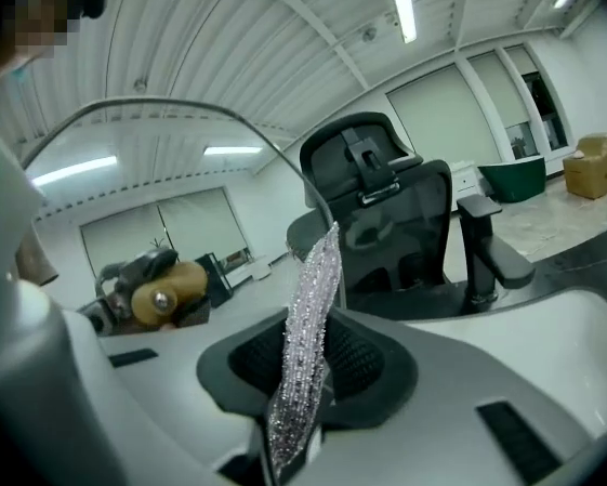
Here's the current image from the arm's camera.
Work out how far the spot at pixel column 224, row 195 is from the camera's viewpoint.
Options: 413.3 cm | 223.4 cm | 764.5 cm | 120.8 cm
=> 413.3 cm
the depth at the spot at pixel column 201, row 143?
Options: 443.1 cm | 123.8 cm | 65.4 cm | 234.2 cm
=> 234.2 cm
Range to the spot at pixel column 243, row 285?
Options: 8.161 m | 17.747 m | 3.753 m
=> 3.753 m
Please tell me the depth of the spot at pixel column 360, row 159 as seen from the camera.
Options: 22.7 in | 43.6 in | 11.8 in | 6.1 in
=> 11.8 in
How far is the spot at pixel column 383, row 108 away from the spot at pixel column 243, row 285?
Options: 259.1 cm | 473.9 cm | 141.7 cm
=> 473.9 cm
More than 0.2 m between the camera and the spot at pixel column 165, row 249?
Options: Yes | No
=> No
